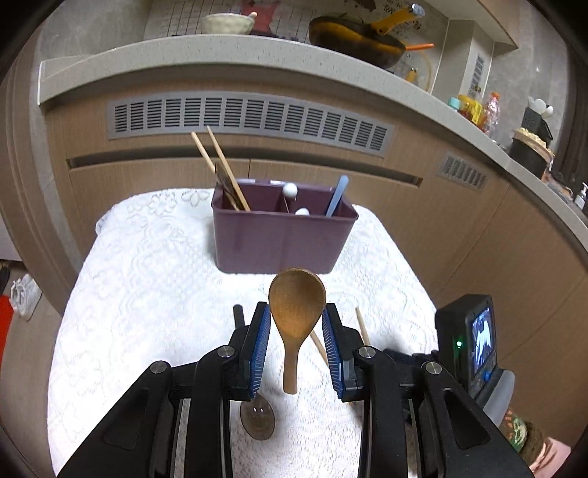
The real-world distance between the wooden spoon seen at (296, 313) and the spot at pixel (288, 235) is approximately 17 cm.
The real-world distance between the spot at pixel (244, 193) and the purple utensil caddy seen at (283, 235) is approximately 9 cm.
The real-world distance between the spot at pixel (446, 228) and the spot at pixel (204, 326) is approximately 79 cm.
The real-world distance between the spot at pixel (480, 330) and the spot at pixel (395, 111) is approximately 45 cm.
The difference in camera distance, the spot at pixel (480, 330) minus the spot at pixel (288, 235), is -17 cm.
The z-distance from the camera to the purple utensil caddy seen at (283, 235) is 28 cm.
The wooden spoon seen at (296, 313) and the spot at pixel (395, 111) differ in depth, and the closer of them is the wooden spoon seen at (296, 313).
